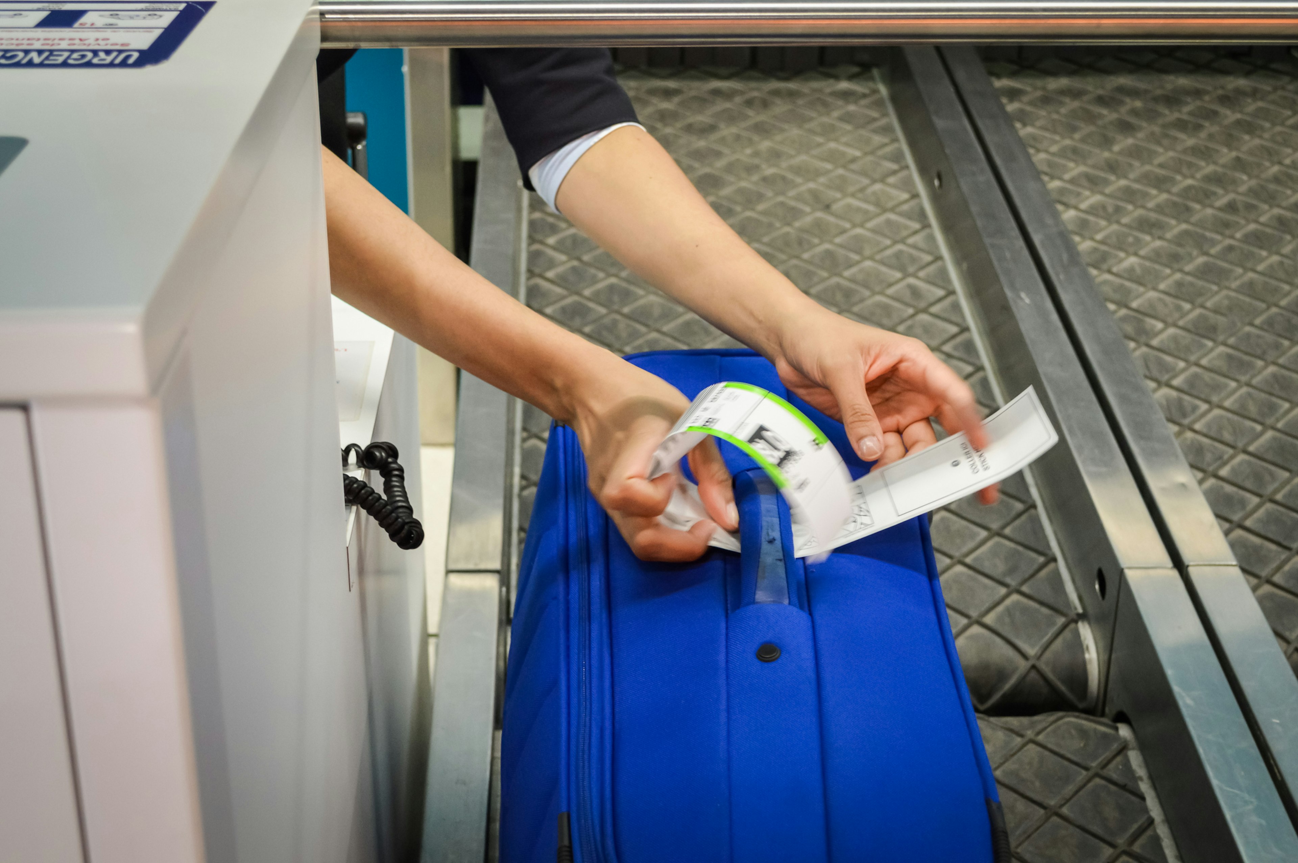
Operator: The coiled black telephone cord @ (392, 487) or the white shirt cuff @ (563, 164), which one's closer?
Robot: That's the coiled black telephone cord.
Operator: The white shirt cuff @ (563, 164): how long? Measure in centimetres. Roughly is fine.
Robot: Roughly 10 centimetres.
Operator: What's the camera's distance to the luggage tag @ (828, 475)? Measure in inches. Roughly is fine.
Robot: It's 42 inches away.
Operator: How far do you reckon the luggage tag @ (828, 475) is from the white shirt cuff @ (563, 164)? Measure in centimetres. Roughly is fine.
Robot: Straight line: 42 centimetres.
